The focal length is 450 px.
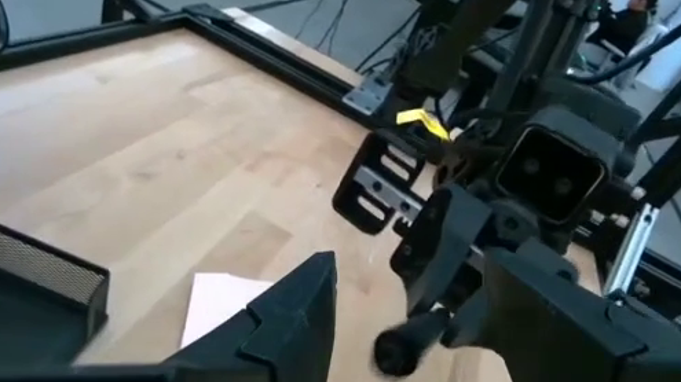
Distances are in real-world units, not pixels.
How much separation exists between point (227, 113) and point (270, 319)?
535 millimetres

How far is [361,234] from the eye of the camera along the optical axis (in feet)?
1.598

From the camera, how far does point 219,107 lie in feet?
1.902

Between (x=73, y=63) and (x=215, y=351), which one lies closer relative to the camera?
(x=215, y=351)

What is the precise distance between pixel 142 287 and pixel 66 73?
31.4cm

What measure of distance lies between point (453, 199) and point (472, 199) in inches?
0.43

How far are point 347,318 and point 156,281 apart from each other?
0.160 metres

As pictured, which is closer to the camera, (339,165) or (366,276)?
(366,276)

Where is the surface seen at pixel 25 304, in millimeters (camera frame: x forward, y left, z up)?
(301, 205, -74)

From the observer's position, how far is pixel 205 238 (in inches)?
16.02

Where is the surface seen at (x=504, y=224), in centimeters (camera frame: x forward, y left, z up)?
(22.0, -8.3, -1.7)

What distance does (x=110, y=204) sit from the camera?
1.307 ft

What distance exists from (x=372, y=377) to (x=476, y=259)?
0.634 feet

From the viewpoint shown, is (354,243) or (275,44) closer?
(354,243)

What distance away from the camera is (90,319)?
0.964 ft

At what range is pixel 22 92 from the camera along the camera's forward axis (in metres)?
0.469

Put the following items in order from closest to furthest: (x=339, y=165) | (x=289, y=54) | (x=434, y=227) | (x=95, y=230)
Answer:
(x=434, y=227) < (x=95, y=230) < (x=339, y=165) < (x=289, y=54)

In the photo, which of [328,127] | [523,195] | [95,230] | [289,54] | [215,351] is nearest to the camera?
[215,351]

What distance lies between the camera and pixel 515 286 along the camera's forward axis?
85 millimetres

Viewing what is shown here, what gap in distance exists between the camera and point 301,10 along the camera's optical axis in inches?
144.22

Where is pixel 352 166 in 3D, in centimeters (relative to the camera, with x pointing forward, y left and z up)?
(25.7, -0.7, 1.4)

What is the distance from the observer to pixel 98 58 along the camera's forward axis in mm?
564

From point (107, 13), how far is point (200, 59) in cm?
14.7
